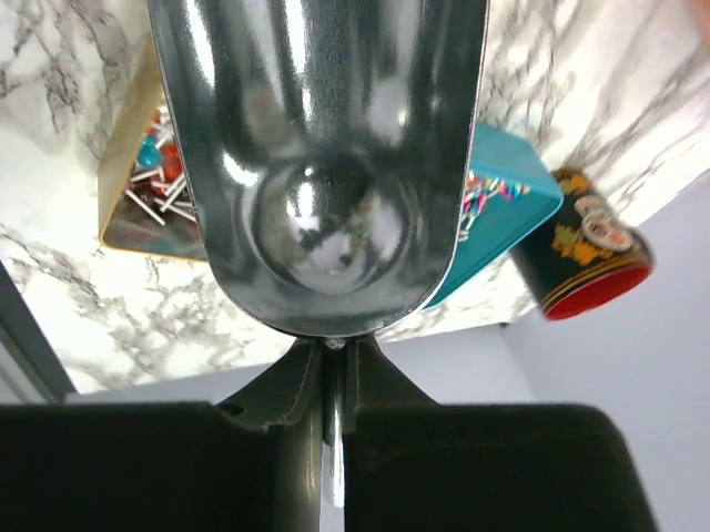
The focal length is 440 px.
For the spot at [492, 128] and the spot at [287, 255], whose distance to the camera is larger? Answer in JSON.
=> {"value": "spot at [492, 128]"}
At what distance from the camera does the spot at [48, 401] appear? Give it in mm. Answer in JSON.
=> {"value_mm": 517}
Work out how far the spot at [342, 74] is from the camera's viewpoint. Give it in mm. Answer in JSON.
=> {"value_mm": 83}
